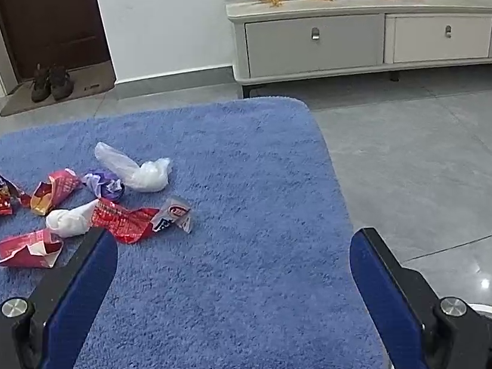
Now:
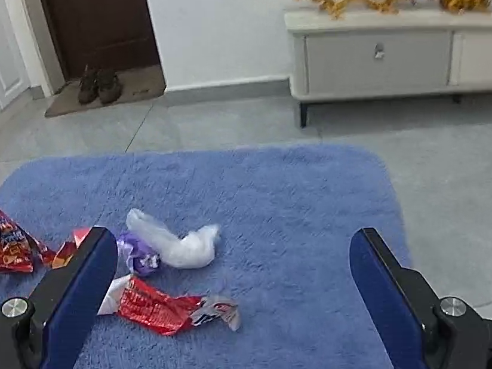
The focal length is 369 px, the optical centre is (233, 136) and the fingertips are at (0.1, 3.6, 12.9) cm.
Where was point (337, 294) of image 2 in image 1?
[273, 201]
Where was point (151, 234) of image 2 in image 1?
[115, 162]
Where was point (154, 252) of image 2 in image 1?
[118, 177]
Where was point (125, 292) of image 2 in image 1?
[95, 210]
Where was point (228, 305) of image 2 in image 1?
[182, 209]
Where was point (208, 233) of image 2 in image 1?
[162, 163]
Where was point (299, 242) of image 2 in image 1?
[238, 167]
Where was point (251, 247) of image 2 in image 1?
[198, 174]
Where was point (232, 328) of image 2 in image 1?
[186, 230]
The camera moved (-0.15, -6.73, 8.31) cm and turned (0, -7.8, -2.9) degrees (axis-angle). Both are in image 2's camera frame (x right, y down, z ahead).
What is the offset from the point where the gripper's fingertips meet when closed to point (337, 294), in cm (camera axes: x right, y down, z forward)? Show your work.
Same point in image 1: (273, 201)
Lens distortion: too large to triangulate
Depth ~ 29.5 cm
Right of the camera ~ 9.2 cm
Down from the camera ~ 13.9 cm
From the fingertips = (right, down, depth) - fingertips = (9.2, 13.9, 29.5) - (0.1, 3.6, 12.9) = (9.1, 10.3, 16.6) cm
Between the fingers? no
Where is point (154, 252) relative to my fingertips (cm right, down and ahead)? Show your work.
Same point in image 1: (118, 177)
Lens distortion: small
Corrected for the turn = (118, 177) rotated by (0, 7.8, 2.9) degrees = (169, 171)
Shift in y = 171 - 252 = -81 px
Pixels from centre = 171 - 136 = 35 px
Depth = (focal length * move down - pixels from centre * move ahead) / shift = (369 * (-6.73) - 35 * 8.31) / (-81) = (-2483.37 - 290.85) / (-81) = -2774.22 / (-81) = 34.2 cm
Right of the camera ~ -7.7 cm
Down from the camera ~ 11.3 cm
From the fingertips = (right, down, depth) - fingertips = (-7.7, 11.3, 34.2) - (0.1, 3.6, 12.9) = (-7.8, 7.7, 21.3) cm
Between the fingers? no
